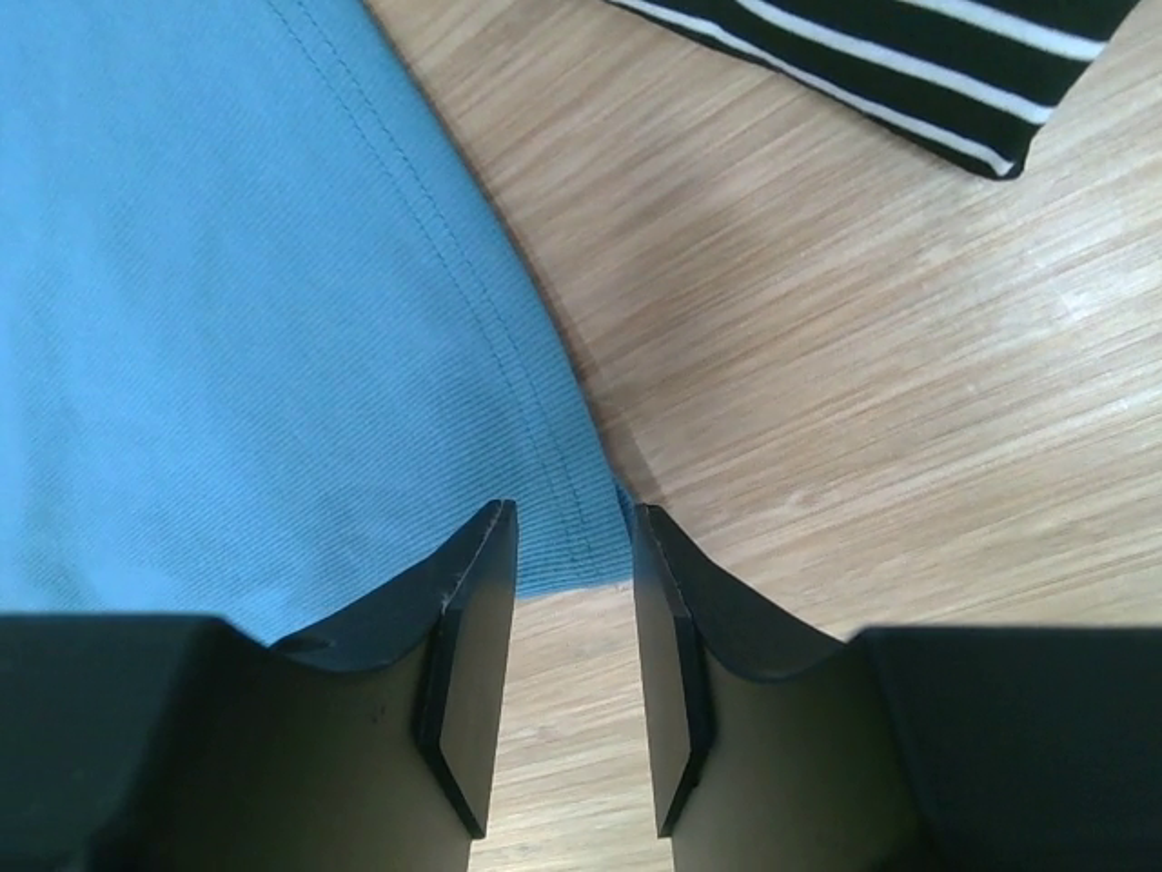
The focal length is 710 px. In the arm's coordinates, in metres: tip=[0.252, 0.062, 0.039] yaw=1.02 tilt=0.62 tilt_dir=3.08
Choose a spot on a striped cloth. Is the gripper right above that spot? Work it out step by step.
Striped cloth: pixel (966, 77)
Going straight down, the gripper lands at: (601, 482)
Gap right in the image ≈ 0.063 m
Gap up in the image ≈ 0.082 m
Image right, in the arm's axes = (cos(yaw), sin(yaw)) = (cos(1.02), sin(1.02)) = (0.523, 0.852)
Image up, in the arm's axes = (-sin(yaw), cos(yaw)) = (-0.852, 0.523)
Move = gap right · image right + gap up · image up = 0.063 · (0.523, 0.852) + 0.082 · (-0.852, 0.523) = (-0.037, 0.097) m
New position = tip + move = (0.252, 0.062) + (-0.037, 0.097) = (0.215, 0.159) m
Length of the move = √((-0.037)² + 0.097²) = 0.104 m
Lined up (within 0.02 m)? 0.104 ≥ 0.02, so no
